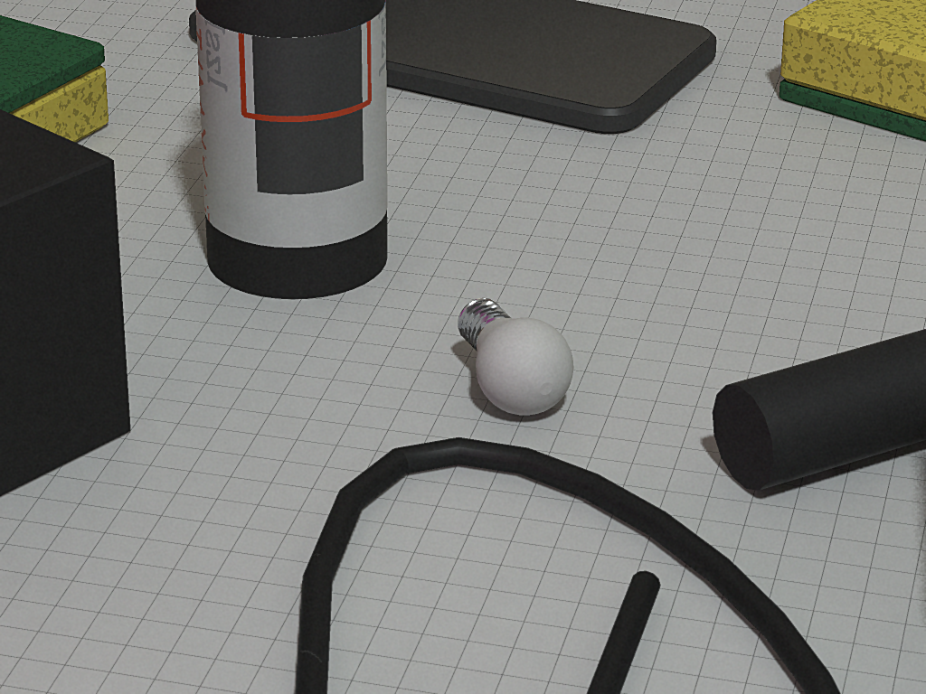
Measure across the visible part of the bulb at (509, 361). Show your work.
Actual span ≈ 2.2 cm
Edges: (492, 402), (527, 318)
Apparent span = √((527 - 492)² + (402 - 318)²) = 91 px
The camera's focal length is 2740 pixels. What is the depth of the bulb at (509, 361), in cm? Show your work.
Distance = focal length · actual span / apparent span = 2740 · 2.2 / 91 = 66.2 cm
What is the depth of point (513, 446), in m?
0.631
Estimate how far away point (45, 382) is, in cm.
62.0
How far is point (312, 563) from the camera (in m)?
0.589
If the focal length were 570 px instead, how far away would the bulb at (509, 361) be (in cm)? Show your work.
Distance = focal length · actual span / apparent span = 570 · 2.2 / 91 = 13.8 cm
